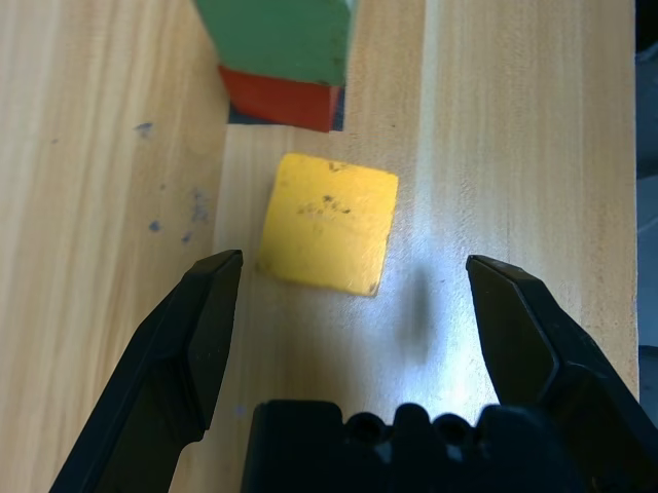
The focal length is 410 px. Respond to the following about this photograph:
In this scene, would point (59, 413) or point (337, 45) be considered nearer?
point (337, 45)

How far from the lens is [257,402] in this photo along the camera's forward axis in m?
0.16

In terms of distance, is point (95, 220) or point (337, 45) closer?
point (337, 45)

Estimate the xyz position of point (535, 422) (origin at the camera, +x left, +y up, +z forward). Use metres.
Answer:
(-0.032, -0.027, 0.063)

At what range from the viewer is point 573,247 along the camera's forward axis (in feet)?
0.54

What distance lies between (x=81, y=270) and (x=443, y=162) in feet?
0.51

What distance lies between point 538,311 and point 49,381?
6.95 inches

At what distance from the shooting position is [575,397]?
3.00 inches

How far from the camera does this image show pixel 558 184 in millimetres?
168

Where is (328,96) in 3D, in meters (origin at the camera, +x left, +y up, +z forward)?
(0.000, 0.054, 0.142)

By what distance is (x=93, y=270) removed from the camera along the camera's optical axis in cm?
16.7

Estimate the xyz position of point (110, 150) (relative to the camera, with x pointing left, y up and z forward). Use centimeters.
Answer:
(9.3, 4.3, 17.4)

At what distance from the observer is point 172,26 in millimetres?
181

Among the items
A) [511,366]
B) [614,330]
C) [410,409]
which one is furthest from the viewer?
[614,330]

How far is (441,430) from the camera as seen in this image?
0.07 m

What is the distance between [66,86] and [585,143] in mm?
225

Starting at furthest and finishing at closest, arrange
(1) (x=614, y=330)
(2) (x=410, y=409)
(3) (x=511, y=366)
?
(1) (x=614, y=330) → (3) (x=511, y=366) → (2) (x=410, y=409)

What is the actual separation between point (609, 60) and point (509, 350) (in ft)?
0.51

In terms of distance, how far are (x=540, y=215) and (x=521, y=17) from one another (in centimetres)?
8.9

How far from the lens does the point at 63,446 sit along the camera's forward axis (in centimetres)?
15.7

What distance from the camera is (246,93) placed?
0.497ft

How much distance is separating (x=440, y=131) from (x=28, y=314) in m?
0.19

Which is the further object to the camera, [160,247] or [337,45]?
[160,247]
